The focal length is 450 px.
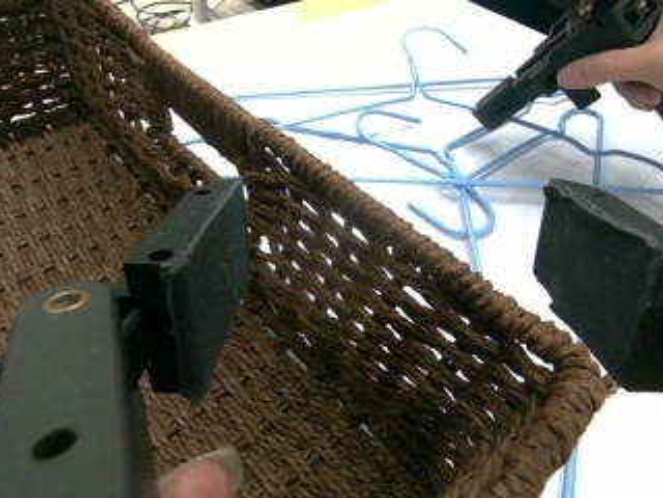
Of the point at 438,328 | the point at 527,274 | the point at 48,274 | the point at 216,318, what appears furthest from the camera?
the point at 527,274

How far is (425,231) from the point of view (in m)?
0.31

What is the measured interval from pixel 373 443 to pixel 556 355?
120 mm

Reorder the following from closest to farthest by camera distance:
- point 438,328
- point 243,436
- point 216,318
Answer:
point 216,318
point 438,328
point 243,436

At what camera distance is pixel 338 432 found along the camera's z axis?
208 mm

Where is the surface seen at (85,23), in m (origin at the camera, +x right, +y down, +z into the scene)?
(-0.142, -0.131, 0.271)

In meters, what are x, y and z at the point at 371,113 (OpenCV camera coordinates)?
(0.037, -0.122, 0.403)

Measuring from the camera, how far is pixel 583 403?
101 mm

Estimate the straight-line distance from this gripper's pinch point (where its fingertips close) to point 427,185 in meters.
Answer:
0.24

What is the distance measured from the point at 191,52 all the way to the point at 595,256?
0.45 metres

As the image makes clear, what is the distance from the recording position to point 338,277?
0.17 m

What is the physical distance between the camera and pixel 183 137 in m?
0.35

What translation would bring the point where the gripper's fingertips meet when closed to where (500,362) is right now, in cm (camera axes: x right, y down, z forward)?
(3.7, 3.8, 2.2)

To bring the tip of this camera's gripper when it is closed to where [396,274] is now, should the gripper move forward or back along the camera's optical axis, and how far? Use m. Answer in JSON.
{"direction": "forward", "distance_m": 0.041}

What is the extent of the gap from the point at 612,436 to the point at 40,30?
1.398 feet

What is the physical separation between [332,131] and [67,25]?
192mm

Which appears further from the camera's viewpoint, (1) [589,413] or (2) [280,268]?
(2) [280,268]

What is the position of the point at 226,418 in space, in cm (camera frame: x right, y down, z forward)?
(-4.8, 7.7, 21.0)

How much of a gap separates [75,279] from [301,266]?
0.464 ft

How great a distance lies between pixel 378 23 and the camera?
54.0 cm

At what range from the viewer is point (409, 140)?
38.0 cm

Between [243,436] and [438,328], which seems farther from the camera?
[243,436]

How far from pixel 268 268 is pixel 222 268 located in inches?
4.64

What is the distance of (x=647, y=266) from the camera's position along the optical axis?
0.07 metres

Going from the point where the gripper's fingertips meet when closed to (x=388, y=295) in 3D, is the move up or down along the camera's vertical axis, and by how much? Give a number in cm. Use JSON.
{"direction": "down", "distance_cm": 2.1}

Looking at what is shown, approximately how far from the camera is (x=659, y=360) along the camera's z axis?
78 mm

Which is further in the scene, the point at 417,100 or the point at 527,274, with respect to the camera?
the point at 417,100
